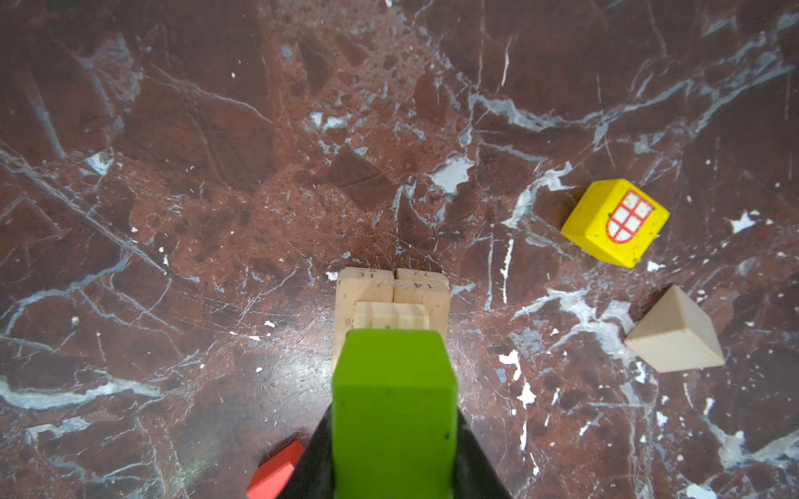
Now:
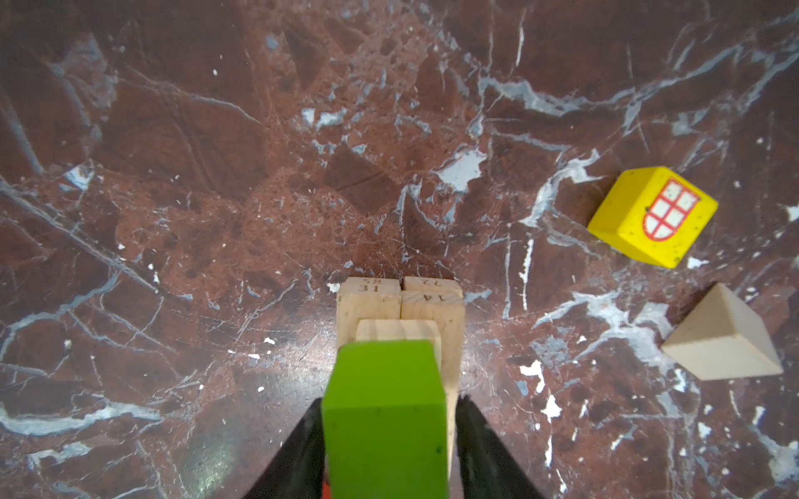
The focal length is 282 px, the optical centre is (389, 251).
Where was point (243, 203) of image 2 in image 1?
[252, 195]
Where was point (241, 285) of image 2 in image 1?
[245, 270]
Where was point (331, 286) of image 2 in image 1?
[330, 274]
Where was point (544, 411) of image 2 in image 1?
[520, 397]
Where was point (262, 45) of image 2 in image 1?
[278, 54]
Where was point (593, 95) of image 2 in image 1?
[567, 114]
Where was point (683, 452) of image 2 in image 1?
[643, 439]
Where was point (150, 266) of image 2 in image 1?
[160, 249]
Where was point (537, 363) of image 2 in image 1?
[514, 353]
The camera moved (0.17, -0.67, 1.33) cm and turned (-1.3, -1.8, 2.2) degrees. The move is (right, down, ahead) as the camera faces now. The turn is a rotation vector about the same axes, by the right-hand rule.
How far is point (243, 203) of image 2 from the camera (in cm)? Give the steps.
In image 1: (252, 195)
Lens distortion: small
Corrected for the turn = (252, 195) rotated by (1.3, 1.8, -2.2) degrees = (260, 194)
Disparity in x = 260 - 243 = 17 px
Pixels from centre = 260 - 389 = -129 px
Depth = (focal length * move right - pixels from centre * move ahead) / disparity = (282 * 0.17 - (-129) * 1.33) / 17 = (47.94 - (-171.57)) / 17 = 219.51 / 17 = 12.9 cm
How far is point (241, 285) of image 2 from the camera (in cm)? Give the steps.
In image 1: (245, 270)
Lens distortion: small
Corrected for the turn = (245, 270) rotated by (1.3, 1.8, -2.2) degrees = (257, 269)
Disparity in x = 257 - 241 = 16 px
Pixels from centre = 257 - 389 = -132 px
Depth = (focal length * move right - pixels from centre * move ahead) / disparity = (282 * 0.17 - (-132) * 1.33) / 16 = (47.94 - (-175.56)) / 16 = 223.5 / 16 = 14.0 cm
